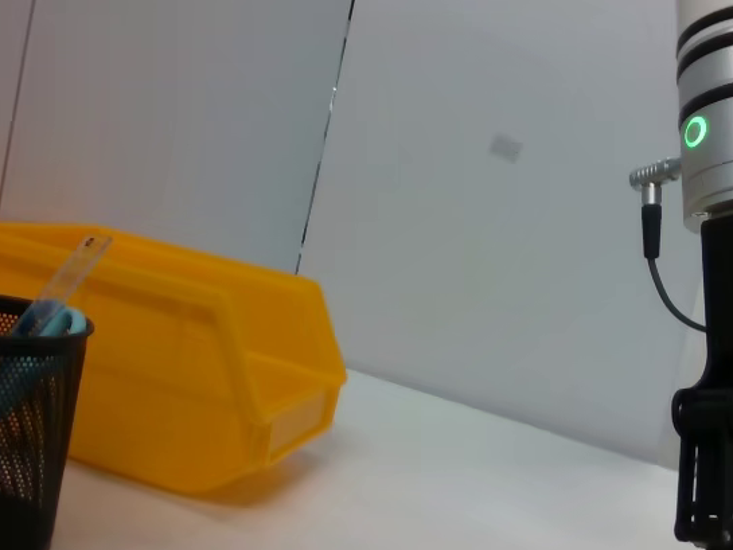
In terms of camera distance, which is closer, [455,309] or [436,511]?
[436,511]

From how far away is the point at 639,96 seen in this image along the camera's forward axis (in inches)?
30.86

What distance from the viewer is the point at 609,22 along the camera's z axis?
793mm

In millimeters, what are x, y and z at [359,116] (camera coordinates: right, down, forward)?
(-7, -172, 888)

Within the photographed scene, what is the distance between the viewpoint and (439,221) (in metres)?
0.859

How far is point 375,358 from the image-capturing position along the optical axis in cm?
89.0

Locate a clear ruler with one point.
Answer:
[77,270]

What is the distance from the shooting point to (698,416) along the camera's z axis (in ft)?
1.020

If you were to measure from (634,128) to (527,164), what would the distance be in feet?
0.343

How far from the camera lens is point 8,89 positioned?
52.3 cm

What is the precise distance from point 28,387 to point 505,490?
0.372 meters

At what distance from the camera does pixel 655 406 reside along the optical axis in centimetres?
78.8

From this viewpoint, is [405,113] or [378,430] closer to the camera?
[378,430]

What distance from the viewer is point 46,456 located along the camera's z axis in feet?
1.165

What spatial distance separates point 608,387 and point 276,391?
383 mm

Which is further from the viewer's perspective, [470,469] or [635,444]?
[635,444]

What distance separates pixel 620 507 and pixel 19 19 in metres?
0.534

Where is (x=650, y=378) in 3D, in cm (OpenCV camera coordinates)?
(27.2, 9.9, 78.8)
